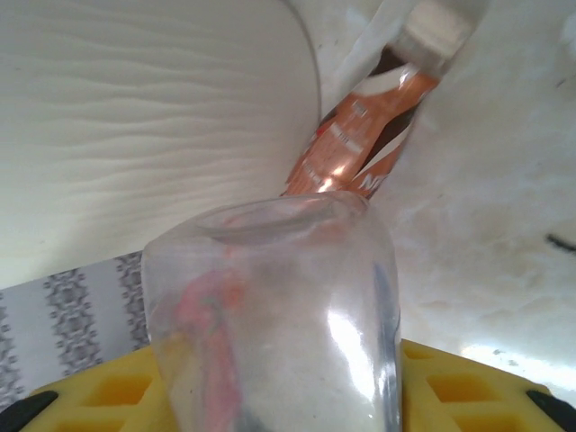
estimated depth of the spot at (273, 265) ... 0.071 meters.
distance from the orange-brown bottle at pixel (355, 135) to the spot at (273, 265) ... 0.155 meters.
depth of the orange-brown bottle at pixel (355, 135) ... 0.208 meters.
the spot at (50, 371) depth from viewpoint ... 0.678 meters.
measured depth of the spot at (32, 273) ... 0.232 meters.
estimated depth of the spot at (416, 185) ... 0.235 meters.
depth reading for the spot at (404, 197) ... 0.244 meters.
